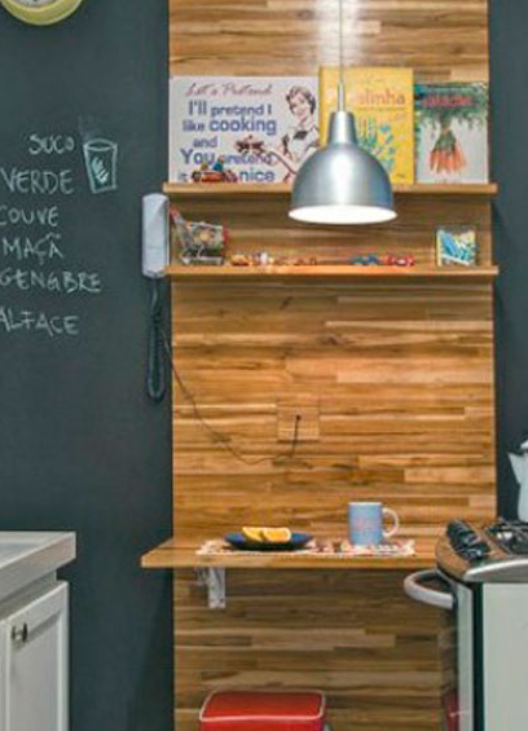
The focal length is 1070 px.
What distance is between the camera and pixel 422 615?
2.95 metres

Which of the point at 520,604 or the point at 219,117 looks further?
the point at 219,117

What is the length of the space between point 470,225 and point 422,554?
998 millimetres

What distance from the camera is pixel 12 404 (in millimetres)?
3054

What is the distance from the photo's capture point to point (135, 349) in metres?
3.06

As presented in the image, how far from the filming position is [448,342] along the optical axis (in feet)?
9.94

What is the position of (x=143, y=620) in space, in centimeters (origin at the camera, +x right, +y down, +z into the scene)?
(-35, 73, 300)

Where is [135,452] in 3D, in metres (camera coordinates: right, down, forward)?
(-0.37, 0.25, 3.04)

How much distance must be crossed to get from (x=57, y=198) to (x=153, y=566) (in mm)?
1186

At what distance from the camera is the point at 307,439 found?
303 centimetres

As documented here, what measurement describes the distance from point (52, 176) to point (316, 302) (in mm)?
844

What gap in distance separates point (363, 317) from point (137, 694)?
1.25m

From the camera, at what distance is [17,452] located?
9.99 ft

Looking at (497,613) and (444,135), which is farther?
(444,135)

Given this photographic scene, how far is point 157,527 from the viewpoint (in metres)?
3.03

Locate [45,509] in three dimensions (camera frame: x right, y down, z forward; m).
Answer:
(-0.62, 0.41, 3.03)

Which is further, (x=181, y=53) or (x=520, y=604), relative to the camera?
(x=181, y=53)

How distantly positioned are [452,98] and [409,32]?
229 mm

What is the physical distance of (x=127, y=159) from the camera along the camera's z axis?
122 inches

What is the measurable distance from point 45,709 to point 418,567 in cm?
103

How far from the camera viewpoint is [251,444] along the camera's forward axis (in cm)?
302
